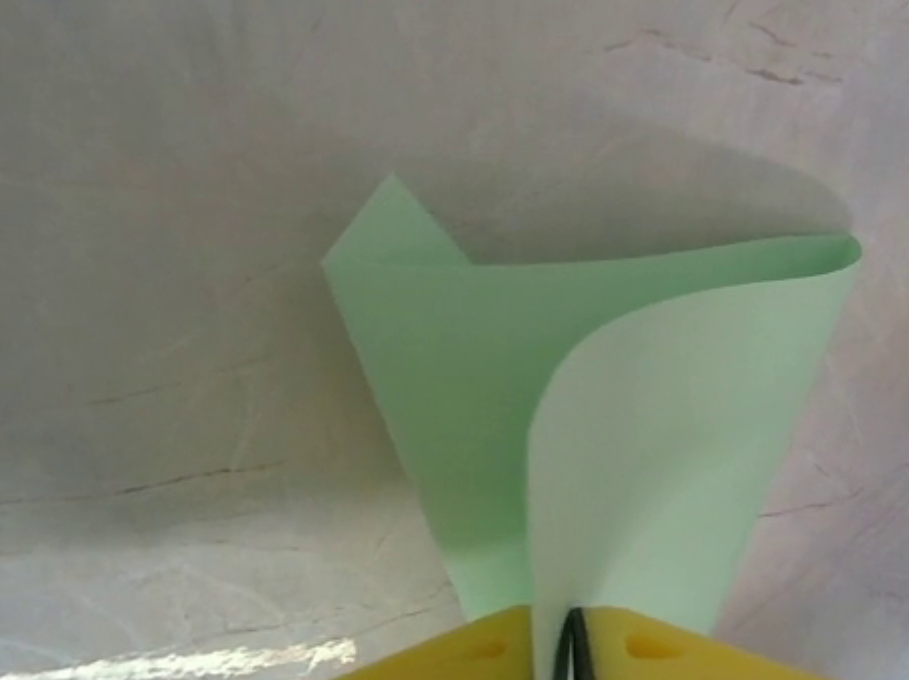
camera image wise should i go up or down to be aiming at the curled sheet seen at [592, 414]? The answer is up.
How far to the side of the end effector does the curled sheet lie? For the curled sheet: 0.004 m right.
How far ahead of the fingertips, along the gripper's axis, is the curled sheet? Approx. 0.027 m.
